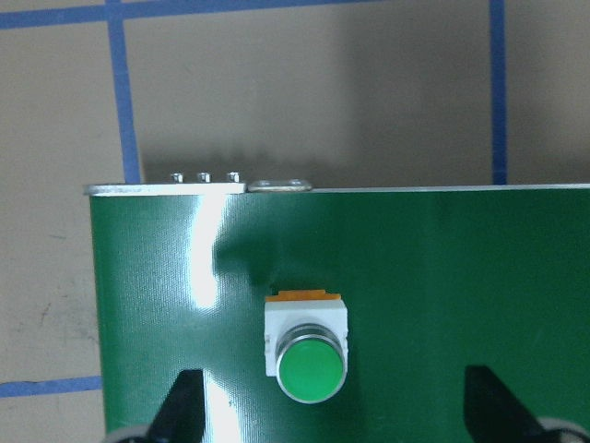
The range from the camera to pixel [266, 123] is 281 millimetres.
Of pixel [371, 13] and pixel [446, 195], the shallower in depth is pixel [446, 195].
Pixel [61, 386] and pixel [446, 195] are 287 millimetres apart.
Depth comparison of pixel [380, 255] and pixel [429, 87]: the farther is pixel [429, 87].
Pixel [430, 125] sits 284 millimetres from the camera.
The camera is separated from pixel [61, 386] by 298 millimetres.
